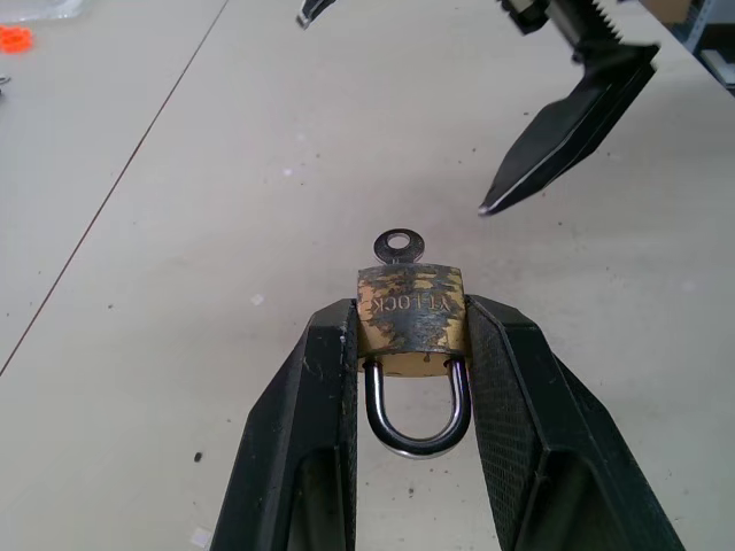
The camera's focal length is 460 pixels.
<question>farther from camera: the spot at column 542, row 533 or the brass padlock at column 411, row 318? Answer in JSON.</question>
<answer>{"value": "brass padlock at column 411, row 318"}</answer>
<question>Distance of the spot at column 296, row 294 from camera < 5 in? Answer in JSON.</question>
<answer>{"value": false}</answer>
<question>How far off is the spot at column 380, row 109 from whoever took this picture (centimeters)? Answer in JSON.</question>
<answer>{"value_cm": 29}</answer>
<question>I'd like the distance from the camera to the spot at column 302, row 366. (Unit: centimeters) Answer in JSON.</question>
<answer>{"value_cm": 7}</answer>
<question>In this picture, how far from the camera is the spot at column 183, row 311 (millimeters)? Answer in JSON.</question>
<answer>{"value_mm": 194}</answer>
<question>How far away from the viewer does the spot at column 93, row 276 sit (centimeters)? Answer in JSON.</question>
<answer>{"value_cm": 21}</answer>
